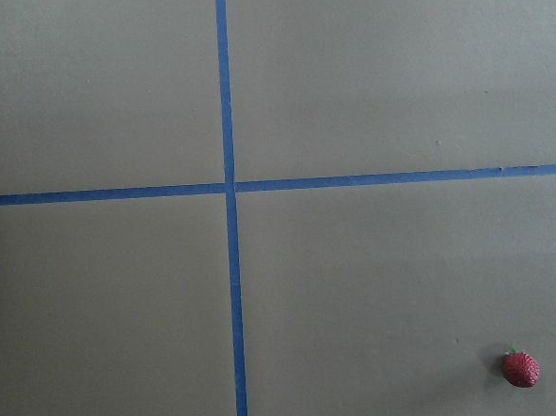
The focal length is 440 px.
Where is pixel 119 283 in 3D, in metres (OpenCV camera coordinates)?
(-0.151, 0.072, 0.414)

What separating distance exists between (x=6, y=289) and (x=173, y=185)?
18.6 centimetres

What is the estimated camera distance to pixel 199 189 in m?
0.424

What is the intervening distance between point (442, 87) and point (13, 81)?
16.78 inches

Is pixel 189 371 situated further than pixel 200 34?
No

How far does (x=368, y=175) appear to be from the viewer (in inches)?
16.93

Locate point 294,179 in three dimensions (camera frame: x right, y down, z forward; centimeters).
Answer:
(1.7, -2.8, 42.8)

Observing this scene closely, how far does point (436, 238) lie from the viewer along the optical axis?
16.78 inches

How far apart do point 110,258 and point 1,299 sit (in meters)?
0.109

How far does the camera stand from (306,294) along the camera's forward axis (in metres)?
0.418

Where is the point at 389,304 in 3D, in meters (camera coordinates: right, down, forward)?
(0.106, 0.093, 0.420)

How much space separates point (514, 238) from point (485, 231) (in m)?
0.028

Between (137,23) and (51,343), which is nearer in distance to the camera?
(51,343)

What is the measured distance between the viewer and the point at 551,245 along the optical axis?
0.428 metres

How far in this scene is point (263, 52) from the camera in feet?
1.435

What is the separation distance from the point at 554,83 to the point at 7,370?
60.3cm

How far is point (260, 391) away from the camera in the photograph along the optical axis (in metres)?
0.410

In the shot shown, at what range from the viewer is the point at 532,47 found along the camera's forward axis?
17.57 inches

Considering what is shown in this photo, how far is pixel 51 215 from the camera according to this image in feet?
1.372

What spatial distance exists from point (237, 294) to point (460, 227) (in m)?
0.225
